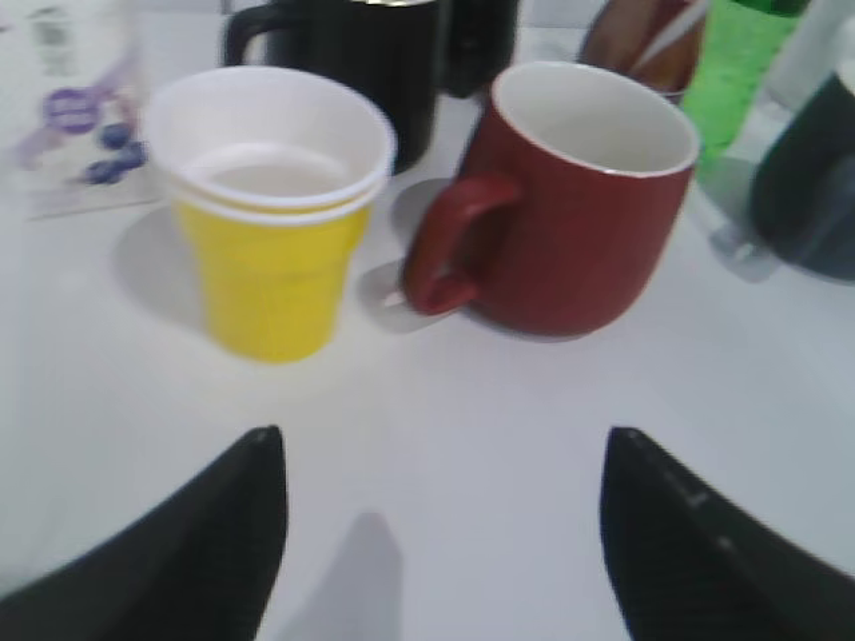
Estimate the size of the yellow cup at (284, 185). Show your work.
True span ≈ 9.5 cm
Endpoints: (245, 66), (333, 331)
Span in the image = √((333 - 245)² + (331 - 66)²) = 279 px
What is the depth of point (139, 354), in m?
0.230
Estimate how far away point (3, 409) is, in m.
0.207
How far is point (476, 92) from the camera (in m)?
0.414
